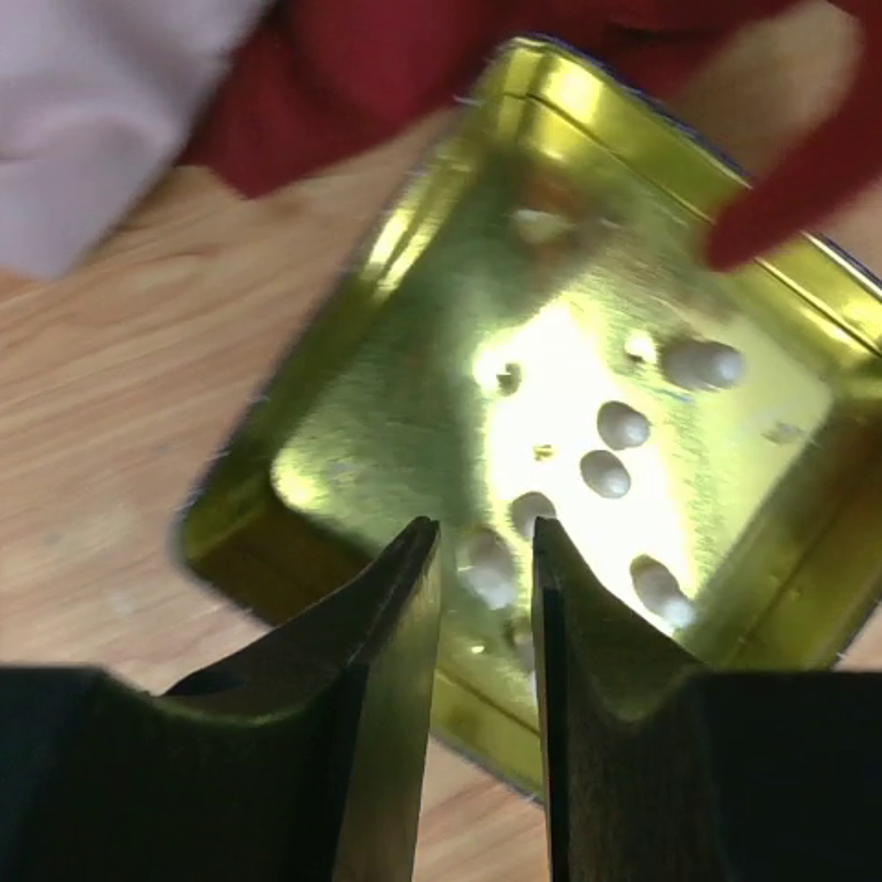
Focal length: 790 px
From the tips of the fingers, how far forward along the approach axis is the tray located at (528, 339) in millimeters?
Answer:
About 107 mm, forward only.
